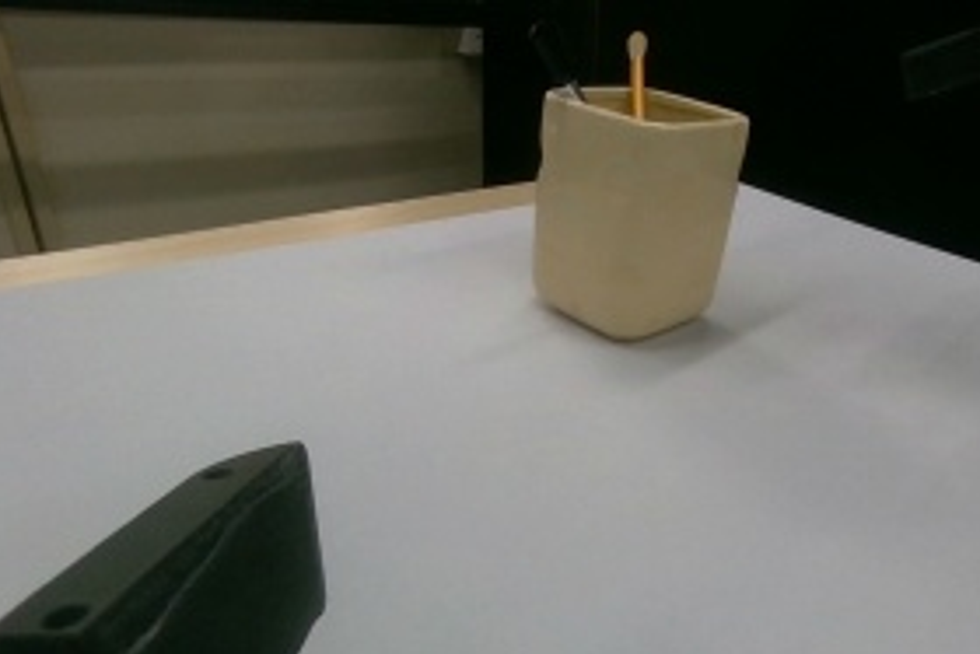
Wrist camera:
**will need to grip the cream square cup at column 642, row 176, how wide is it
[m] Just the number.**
0.098

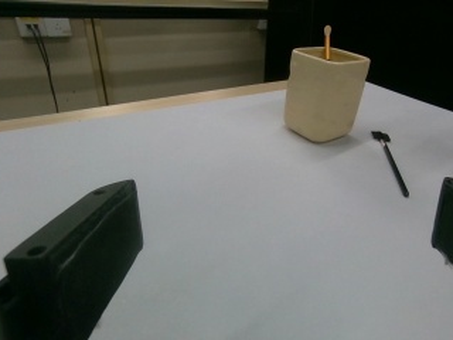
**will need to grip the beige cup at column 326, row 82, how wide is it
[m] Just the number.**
0.097

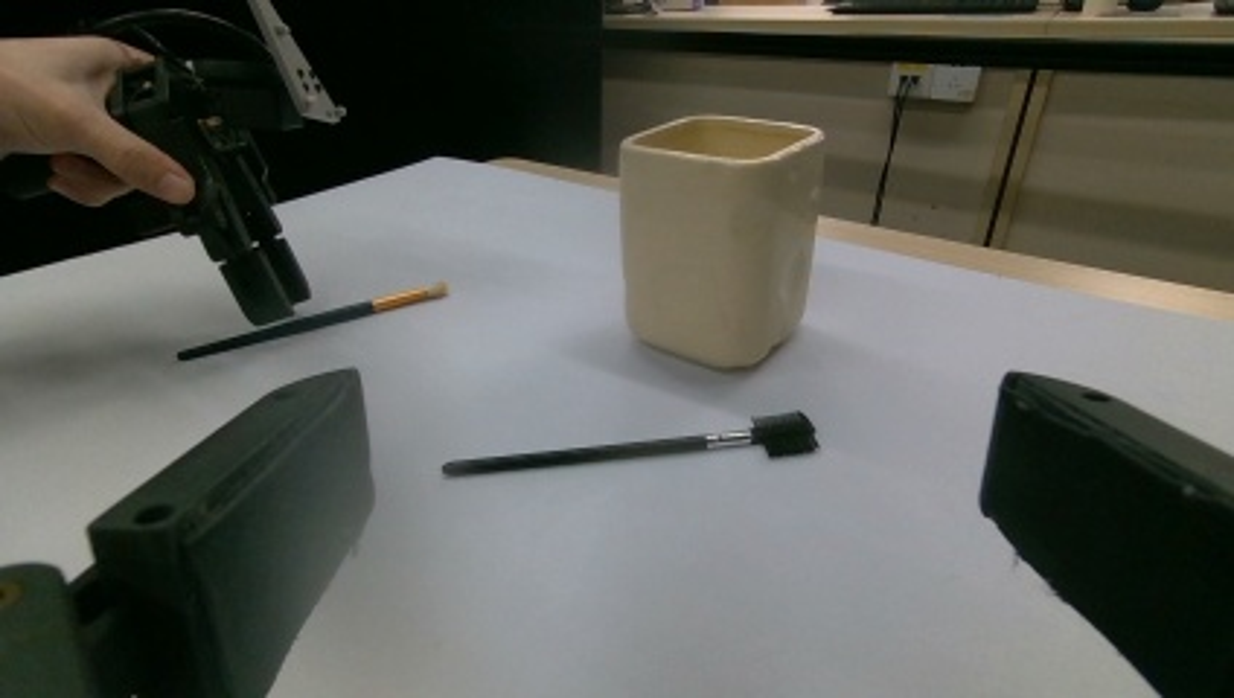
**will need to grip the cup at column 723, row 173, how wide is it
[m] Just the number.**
0.095

